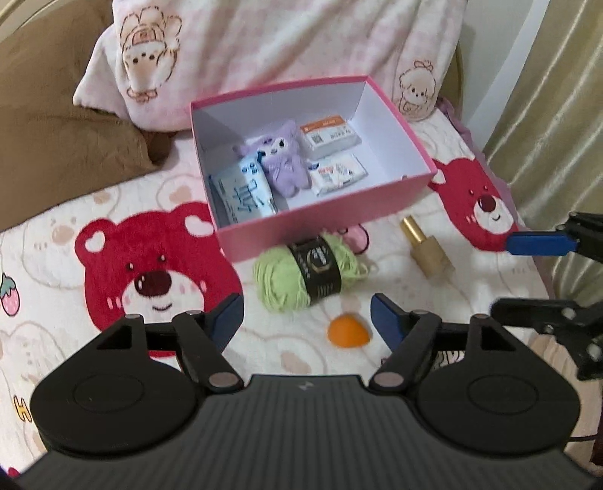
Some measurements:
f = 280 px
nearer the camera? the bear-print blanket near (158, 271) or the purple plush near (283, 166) The bear-print blanket
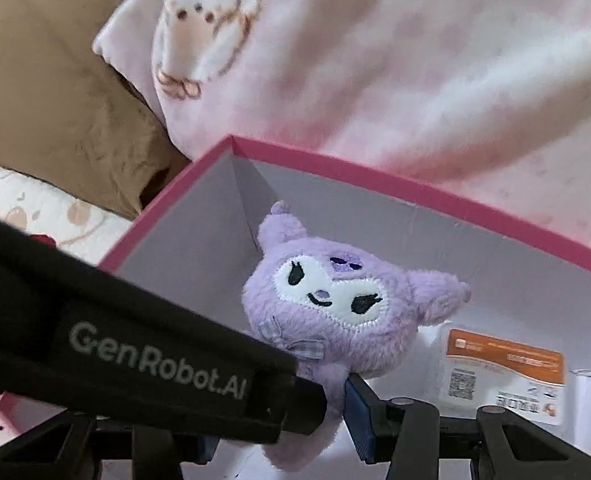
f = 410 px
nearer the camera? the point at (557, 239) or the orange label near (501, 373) The point at (557, 239)
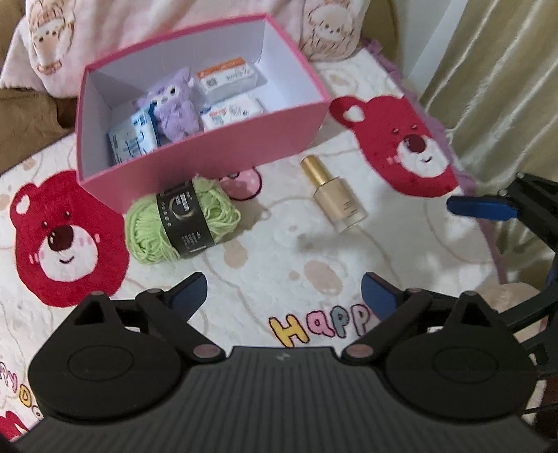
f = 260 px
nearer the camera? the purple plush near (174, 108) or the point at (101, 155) The point at (101, 155)
